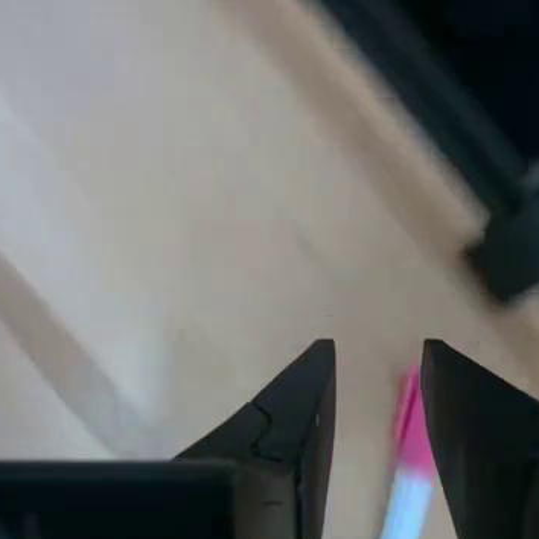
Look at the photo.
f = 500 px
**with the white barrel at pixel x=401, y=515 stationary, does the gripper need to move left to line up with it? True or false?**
false

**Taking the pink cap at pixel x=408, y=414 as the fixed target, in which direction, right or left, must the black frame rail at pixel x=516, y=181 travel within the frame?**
left

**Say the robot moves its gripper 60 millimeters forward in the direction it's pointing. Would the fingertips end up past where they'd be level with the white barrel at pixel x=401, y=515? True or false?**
true

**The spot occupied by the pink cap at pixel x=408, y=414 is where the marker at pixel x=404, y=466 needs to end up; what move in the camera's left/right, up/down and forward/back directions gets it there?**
right by 2 millimeters, up by 17 millimeters, forward by 1 millimeter

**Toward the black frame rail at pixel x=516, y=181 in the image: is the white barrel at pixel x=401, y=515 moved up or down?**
up

